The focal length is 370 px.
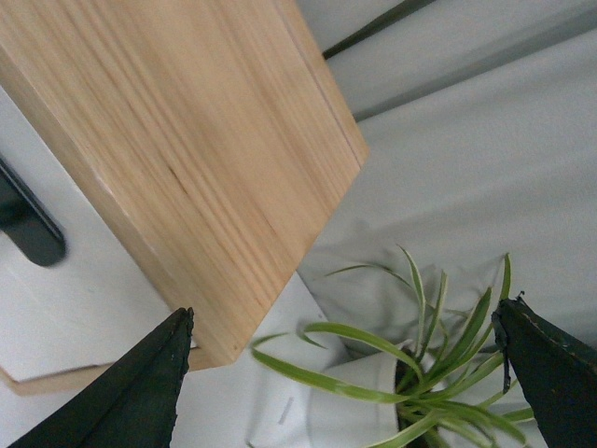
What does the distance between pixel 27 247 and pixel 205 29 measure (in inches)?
4.59

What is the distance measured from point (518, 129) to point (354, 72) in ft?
0.52

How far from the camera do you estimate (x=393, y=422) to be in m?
0.38

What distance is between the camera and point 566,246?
365mm

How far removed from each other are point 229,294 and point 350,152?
170 millimetres

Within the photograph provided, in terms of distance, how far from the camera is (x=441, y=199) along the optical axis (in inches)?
15.63

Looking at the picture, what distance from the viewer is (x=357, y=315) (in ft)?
1.73

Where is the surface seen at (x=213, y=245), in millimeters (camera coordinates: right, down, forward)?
(-31, 6, 133)

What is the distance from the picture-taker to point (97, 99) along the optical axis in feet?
0.36

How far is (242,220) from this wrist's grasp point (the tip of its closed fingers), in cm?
6.4

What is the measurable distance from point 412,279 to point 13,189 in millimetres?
417

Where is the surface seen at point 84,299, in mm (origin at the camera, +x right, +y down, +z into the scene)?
(-84, 28, 145)

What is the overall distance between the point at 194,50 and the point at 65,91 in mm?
66

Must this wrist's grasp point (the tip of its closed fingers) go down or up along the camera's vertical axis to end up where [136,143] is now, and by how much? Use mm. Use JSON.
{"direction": "up", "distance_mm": 50}

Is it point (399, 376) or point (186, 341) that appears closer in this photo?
point (186, 341)

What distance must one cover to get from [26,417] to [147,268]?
215 mm

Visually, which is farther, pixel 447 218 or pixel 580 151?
pixel 447 218

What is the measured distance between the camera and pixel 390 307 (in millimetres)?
494

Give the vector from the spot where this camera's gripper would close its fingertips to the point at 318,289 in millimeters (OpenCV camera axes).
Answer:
(21, 66, 439)

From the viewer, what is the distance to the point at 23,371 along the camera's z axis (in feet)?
0.74

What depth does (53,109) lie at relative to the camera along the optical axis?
0.10 meters

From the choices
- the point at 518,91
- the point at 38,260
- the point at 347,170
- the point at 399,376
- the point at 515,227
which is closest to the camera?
the point at 38,260

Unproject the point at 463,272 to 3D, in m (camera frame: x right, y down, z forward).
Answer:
(0.189, 0.050, 0.427)

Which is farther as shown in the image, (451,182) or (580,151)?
(451,182)

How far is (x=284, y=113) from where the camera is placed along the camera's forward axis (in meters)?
0.21

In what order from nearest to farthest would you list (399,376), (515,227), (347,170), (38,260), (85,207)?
(85,207) → (38,260) → (347,170) → (515,227) → (399,376)

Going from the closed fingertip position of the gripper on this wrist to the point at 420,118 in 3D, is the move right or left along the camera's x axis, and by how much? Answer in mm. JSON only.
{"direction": "right", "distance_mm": 110}
